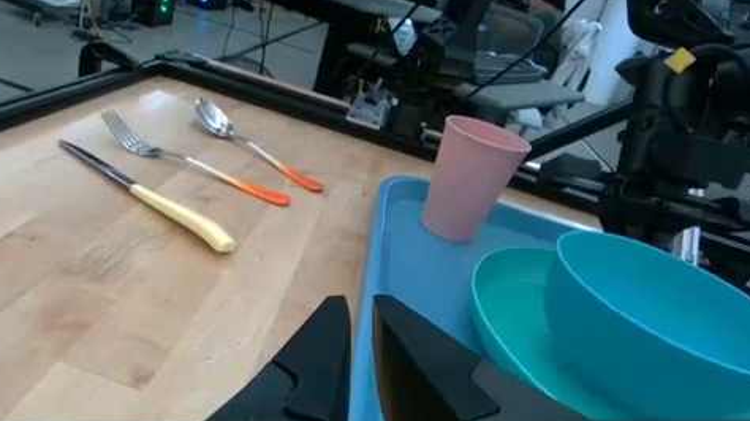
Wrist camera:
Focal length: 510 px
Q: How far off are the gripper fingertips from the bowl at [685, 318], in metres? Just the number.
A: 0.42
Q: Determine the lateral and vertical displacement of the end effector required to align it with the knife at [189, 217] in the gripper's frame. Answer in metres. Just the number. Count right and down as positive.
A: -0.11, 0.09
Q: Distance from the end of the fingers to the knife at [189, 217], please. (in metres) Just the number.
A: 0.33
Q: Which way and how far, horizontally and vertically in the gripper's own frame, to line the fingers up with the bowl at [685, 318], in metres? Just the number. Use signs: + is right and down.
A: 0.29, 0.16
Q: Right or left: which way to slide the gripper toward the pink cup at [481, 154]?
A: right
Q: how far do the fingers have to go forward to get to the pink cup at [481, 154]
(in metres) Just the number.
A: 0.38
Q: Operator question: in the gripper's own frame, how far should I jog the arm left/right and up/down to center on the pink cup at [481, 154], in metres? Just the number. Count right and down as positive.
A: 0.15, 0.05
